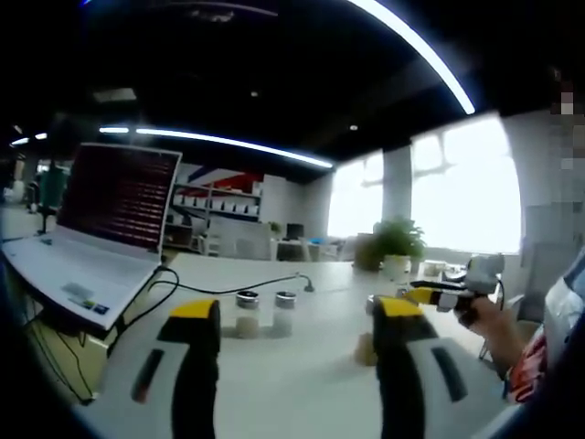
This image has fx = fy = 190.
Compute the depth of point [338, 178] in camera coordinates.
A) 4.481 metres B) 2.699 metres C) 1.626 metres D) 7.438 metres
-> A
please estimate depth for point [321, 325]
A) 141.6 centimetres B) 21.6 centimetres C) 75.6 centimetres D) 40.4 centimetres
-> D
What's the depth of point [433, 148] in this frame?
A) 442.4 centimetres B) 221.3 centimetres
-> B
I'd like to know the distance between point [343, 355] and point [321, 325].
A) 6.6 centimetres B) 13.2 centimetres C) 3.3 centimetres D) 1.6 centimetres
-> B
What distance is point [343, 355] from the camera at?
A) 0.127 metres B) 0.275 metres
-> B
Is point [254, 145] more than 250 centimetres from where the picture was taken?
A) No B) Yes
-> B
